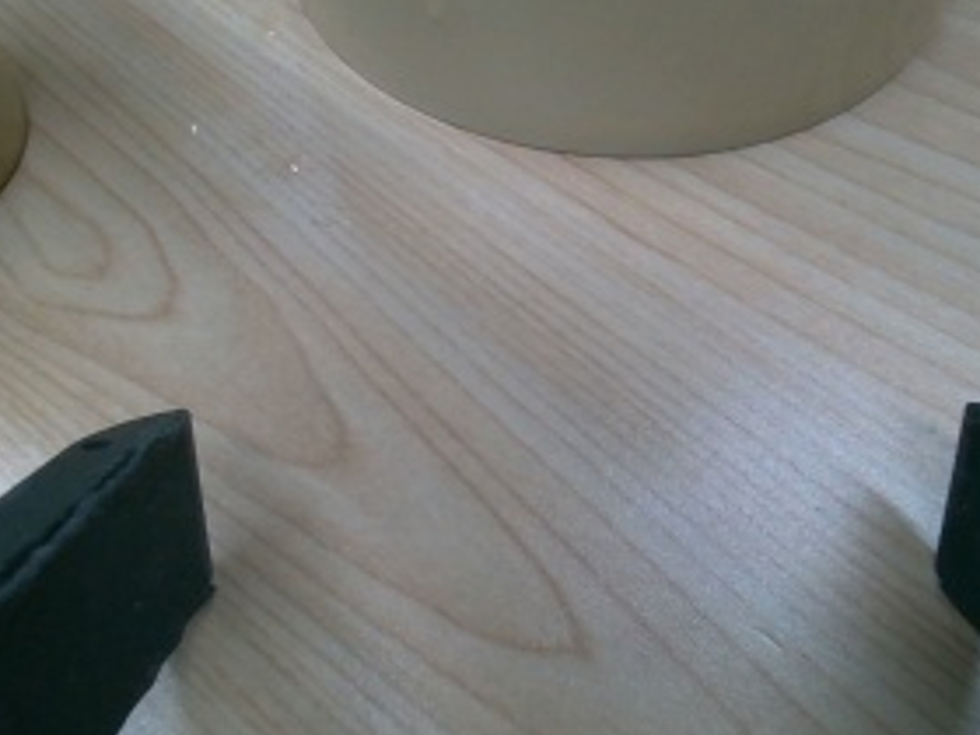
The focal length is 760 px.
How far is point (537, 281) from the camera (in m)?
0.116
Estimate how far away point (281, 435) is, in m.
0.104
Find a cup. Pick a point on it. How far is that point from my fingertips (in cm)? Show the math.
Where the fingertips would meet: pixel (565, 436), depth ~ 11.2 cm
Cup: pixel (586, 54), depth ~ 10.9 cm
Forward = object depth - fingertip depth = 10.9 - 11.2 = -0.3 cm
Right of the fingertips ~ 0.3 cm
Down from the fingertips ~ -5.5 cm
Total distance = sqrt(forward**2 + right**2 + down**2) = sqrt((-0.3)**2 + 0.3**2 + (-5.5)**2) = 5.5 cm
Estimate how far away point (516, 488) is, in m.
0.101
